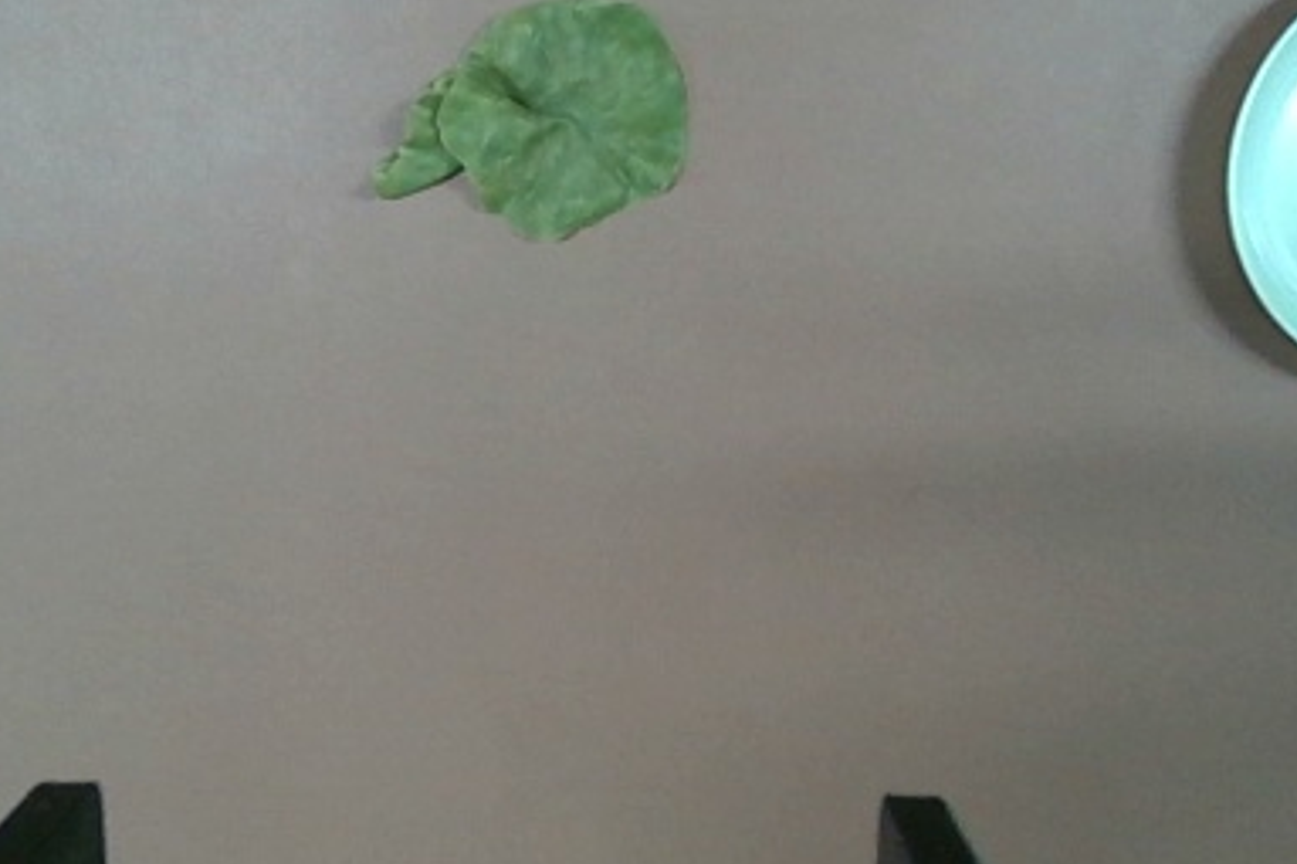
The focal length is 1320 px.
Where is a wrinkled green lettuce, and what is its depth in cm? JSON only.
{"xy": [560, 110], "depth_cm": 60.2}
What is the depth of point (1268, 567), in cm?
64.2
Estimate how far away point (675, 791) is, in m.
0.66
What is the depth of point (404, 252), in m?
0.62
